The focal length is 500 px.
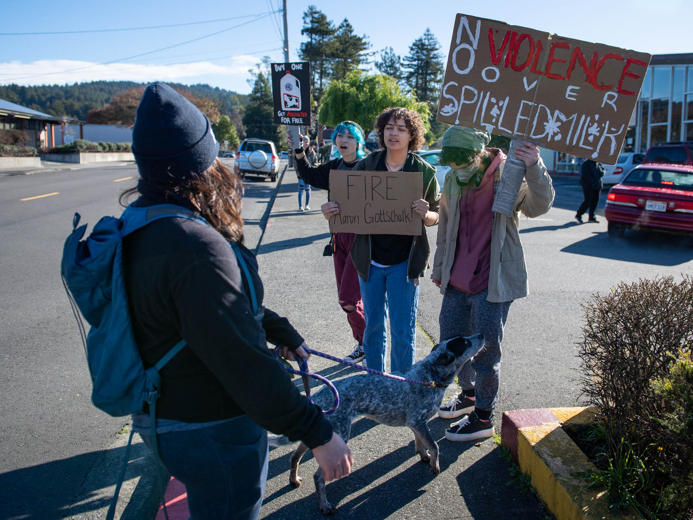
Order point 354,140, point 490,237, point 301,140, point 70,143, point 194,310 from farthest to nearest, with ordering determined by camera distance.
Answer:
1. point 70,143
2. point 301,140
3. point 354,140
4. point 490,237
5. point 194,310

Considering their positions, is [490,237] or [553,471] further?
[490,237]

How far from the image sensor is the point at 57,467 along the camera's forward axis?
3048mm

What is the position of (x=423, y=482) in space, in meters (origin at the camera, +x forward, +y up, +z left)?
(2.92, -1.30, -0.45)

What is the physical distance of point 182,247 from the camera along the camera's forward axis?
135 centimetres

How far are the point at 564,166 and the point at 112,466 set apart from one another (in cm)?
3413

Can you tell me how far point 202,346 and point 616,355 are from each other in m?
2.09

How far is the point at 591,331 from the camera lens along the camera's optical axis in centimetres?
269

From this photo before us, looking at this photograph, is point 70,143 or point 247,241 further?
point 70,143

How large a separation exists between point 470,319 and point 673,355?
4.18ft

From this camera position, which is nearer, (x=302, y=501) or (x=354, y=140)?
(x=302, y=501)

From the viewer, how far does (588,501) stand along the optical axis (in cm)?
232

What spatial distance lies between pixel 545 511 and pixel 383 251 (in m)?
1.85

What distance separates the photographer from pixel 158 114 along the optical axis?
1433 mm

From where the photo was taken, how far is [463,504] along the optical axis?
272 cm

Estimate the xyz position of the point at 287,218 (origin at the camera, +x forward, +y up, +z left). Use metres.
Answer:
(12.53, 1.04, 1.47)

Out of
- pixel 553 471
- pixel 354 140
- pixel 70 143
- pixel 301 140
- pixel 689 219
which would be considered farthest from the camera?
pixel 70 143

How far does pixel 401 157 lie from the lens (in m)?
3.66

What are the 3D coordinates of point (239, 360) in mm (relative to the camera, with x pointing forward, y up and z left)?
(1382, -276, 294)

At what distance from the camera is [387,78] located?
2140cm

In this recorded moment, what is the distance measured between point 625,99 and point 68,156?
4344 cm

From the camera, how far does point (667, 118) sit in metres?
27.7

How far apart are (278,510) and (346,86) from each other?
21.5m
